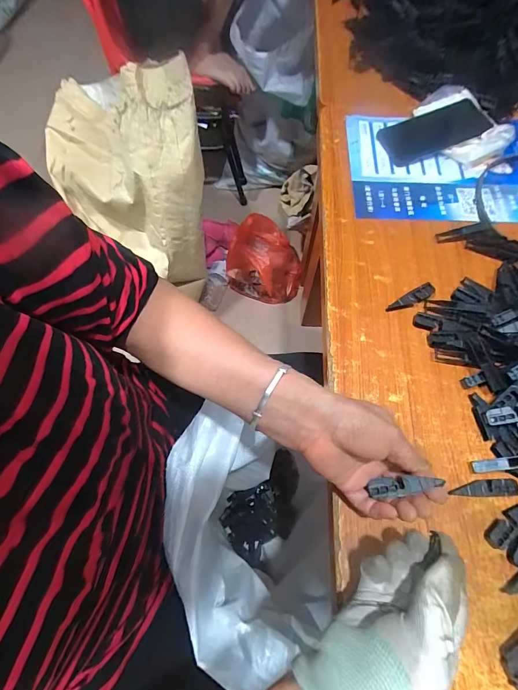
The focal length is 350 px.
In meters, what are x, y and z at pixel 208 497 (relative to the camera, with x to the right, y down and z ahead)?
(-0.056, 0.171, 0.387)

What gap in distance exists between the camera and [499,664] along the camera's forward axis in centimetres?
29.5

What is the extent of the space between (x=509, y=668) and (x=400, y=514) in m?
0.149

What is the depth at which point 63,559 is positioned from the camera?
224 millimetres

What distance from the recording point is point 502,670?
294mm

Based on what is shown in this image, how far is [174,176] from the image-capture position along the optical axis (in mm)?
682

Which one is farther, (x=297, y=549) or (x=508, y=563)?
(x=297, y=549)

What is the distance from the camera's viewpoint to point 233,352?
1.026 feet

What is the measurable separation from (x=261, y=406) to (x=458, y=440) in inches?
9.02

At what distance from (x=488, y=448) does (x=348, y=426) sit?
200 millimetres

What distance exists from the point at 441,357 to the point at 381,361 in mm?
72

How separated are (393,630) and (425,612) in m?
0.024

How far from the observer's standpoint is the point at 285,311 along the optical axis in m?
1.071

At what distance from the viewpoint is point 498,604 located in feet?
1.029

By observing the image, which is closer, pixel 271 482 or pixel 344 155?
pixel 344 155

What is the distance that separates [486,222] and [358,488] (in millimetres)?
404

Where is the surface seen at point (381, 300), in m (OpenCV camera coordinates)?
(0.155, -0.056, 0.436)

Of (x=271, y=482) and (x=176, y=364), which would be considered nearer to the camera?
(x=176, y=364)

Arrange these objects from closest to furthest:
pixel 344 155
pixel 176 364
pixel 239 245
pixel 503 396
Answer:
pixel 176 364, pixel 503 396, pixel 344 155, pixel 239 245

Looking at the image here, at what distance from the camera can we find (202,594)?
38.5cm

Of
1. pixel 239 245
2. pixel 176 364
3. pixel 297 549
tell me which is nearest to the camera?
pixel 176 364

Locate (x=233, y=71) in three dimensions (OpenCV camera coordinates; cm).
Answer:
(-6.4, -68.6, 86.9)

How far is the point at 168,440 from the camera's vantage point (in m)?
0.434
